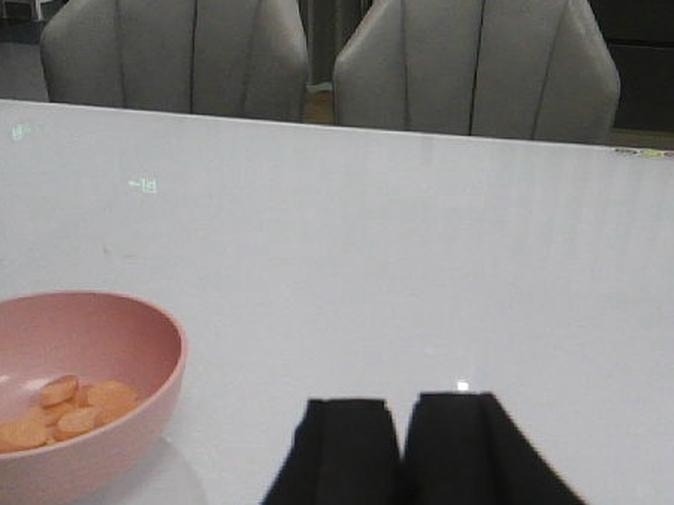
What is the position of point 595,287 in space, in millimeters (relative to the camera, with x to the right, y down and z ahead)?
(195, 26, 544)

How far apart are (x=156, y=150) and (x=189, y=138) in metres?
0.05

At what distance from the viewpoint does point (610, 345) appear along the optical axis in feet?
1.55

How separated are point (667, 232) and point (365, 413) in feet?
2.00

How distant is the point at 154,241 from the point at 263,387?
0.727 ft

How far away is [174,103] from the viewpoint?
1.38m

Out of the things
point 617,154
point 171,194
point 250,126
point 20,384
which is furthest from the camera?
point 250,126

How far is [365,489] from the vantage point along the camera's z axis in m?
0.09

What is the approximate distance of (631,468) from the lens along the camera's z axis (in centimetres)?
37.1

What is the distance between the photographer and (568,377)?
442 mm

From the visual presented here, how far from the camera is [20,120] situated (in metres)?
0.90

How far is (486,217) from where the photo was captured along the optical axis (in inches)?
26.01

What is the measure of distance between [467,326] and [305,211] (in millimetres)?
227

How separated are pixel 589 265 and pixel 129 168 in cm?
45.8

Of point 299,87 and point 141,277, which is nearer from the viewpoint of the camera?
point 141,277

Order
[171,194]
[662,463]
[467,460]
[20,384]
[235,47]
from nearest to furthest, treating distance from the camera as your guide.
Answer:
[467,460] < [662,463] < [20,384] < [171,194] < [235,47]

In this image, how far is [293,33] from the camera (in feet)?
4.08

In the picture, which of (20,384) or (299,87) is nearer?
(20,384)

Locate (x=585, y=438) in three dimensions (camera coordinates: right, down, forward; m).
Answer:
(0.134, 0.100, 0.391)

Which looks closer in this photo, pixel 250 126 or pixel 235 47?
pixel 250 126

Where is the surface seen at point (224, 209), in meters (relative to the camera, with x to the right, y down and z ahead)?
(-0.100, -0.038, 0.667)

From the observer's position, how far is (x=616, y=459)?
377mm

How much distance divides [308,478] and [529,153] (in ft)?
2.59
